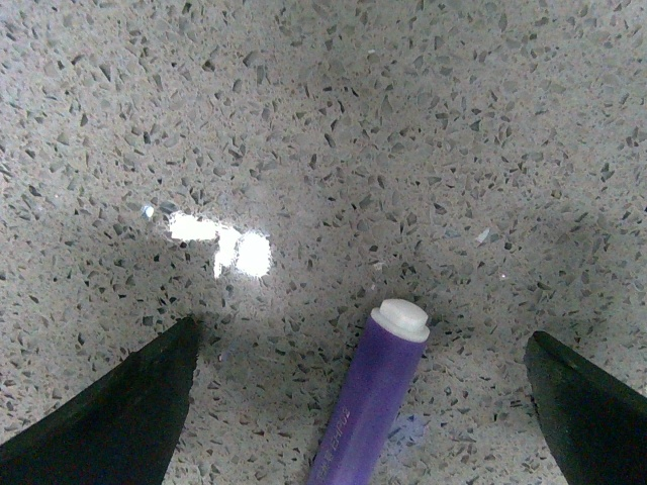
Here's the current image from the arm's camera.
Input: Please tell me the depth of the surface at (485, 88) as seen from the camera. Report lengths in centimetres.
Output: 10 cm
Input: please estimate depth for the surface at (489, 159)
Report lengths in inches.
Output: 4 in
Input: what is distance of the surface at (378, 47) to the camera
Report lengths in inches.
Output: 4 in
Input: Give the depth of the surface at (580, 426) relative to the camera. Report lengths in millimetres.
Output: 81 mm
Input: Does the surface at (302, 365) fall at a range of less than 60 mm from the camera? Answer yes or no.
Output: No
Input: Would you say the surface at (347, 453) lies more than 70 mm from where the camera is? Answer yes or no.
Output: Yes
